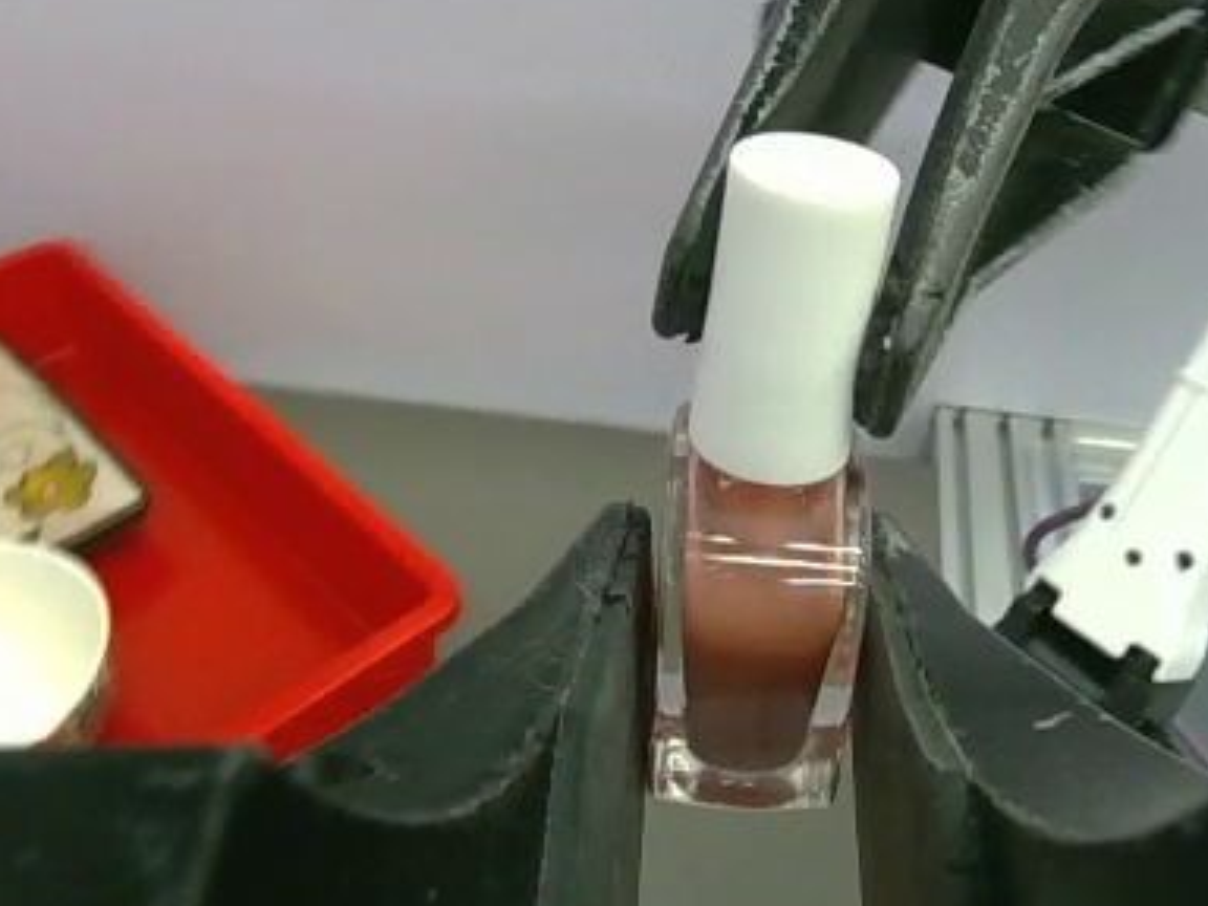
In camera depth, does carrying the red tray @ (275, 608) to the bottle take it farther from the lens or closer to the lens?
closer
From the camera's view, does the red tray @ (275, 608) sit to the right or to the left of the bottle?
left
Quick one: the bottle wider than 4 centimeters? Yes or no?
No.
